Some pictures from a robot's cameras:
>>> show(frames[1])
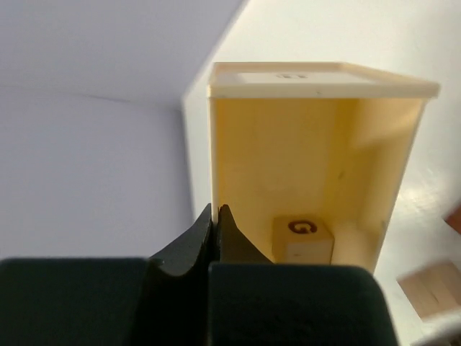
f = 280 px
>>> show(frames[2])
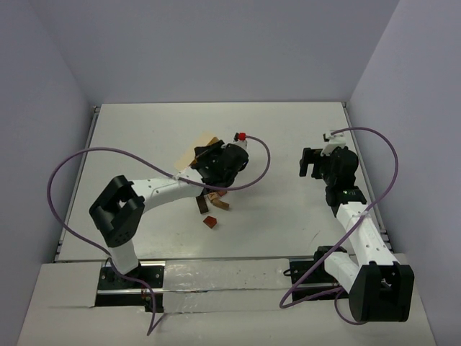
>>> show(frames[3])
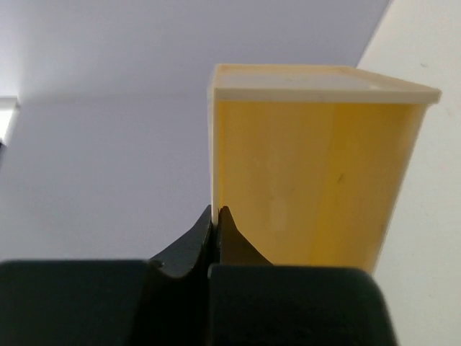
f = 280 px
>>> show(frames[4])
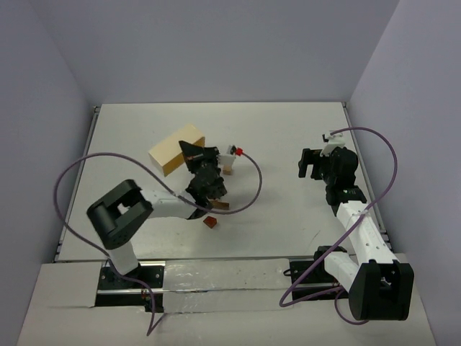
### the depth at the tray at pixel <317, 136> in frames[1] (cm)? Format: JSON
{"result_cm": 17}

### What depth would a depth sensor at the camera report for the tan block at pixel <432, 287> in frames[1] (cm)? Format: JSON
{"result_cm": 20}

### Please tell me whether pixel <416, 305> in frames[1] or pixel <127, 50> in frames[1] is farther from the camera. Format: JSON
{"result": "pixel <127, 50> in frames[1]"}

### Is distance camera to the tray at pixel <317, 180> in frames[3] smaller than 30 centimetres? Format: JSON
{"result": true}

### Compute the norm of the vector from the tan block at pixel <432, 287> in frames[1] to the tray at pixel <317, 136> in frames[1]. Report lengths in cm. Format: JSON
{"result_cm": 14}

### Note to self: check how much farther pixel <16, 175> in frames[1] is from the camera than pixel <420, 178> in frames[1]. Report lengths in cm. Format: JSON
{"result_cm": 32}

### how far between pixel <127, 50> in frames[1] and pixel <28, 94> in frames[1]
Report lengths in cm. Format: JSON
{"result_cm": 25}

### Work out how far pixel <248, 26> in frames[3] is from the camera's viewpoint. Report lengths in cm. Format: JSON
{"result_cm": 53}

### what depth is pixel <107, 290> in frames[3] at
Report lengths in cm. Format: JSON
{"result_cm": 3}

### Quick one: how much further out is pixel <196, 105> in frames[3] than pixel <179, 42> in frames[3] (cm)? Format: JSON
{"result_cm": 13}

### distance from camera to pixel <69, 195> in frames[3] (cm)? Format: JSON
{"result_cm": 57}

